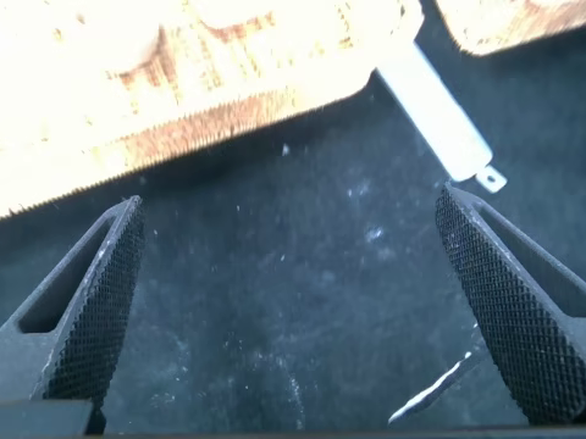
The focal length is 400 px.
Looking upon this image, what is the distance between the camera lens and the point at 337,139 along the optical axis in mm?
301

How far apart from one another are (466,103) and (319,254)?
191 millimetres

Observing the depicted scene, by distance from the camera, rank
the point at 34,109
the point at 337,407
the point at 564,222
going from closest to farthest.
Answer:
the point at 34,109 → the point at 337,407 → the point at 564,222

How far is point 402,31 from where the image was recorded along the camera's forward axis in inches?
9.99

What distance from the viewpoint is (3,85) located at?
0.726 feet

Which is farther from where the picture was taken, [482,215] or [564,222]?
[564,222]

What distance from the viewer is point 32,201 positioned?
218 mm

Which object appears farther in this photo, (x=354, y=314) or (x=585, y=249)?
(x=585, y=249)

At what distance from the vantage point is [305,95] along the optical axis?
268 mm

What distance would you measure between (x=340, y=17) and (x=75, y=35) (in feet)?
0.64

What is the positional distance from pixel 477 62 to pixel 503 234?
315mm

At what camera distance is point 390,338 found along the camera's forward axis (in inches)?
11.12

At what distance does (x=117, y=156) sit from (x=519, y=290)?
203 millimetres

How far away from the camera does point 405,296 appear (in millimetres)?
293

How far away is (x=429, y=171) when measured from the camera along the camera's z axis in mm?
321

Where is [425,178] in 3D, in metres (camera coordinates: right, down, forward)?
(0.103, -0.032, 0.318)

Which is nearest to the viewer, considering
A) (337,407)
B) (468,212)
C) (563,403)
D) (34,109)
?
(563,403)

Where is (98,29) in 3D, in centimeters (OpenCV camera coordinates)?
(-12.9, -12.6, 24.9)

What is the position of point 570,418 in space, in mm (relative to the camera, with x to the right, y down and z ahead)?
(49, 36, 74)

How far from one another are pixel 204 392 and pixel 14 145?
18.6 centimetres

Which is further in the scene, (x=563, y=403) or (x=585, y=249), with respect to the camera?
(x=585, y=249)

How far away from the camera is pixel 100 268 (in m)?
0.09

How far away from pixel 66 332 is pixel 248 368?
0.630 feet
